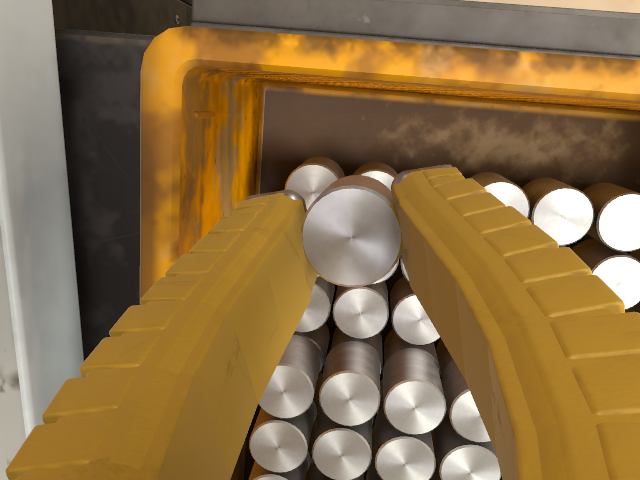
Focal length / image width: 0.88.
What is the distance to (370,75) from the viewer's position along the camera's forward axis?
0.620 feet

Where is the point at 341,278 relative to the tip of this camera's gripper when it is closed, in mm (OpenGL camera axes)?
(-4, -14, 8)

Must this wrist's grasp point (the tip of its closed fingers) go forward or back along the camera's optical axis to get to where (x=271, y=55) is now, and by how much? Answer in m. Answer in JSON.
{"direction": "forward", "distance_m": 0.021}

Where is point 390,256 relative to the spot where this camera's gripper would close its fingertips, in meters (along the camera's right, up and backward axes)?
(0.010, -0.008, 0.011)

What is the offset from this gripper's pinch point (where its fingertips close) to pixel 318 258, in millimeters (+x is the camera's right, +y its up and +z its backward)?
(-10, -9, 9)

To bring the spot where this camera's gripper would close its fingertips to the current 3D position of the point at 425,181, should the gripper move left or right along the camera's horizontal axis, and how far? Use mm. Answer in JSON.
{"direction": "right", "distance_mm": 18}

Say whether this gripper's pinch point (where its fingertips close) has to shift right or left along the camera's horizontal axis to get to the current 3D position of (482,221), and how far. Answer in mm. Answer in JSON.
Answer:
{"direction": "right", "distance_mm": 25}

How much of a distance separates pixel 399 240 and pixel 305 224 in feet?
0.09

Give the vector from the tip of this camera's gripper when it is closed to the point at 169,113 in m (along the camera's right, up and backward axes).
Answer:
(-0.062, 0.041, -0.029)

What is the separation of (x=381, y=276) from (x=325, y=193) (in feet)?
0.09

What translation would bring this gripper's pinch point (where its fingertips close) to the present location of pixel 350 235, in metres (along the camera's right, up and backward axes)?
(-0.001, -0.002, 0.011)

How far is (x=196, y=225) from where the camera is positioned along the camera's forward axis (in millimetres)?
228

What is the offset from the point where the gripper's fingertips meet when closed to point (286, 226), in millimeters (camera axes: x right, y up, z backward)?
(-19, 0, 21)

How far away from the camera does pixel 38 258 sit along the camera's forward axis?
10.61 inches

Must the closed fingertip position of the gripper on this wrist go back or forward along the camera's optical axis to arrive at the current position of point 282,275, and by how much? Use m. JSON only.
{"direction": "back", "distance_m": 0.026}

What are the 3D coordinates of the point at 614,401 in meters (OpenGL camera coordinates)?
(0.036, -0.020, -0.070)

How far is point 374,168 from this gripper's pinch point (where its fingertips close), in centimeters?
11.6

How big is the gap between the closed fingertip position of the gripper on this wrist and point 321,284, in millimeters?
132

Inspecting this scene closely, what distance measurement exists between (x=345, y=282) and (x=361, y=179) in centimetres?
3.4

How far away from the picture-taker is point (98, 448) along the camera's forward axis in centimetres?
8.1
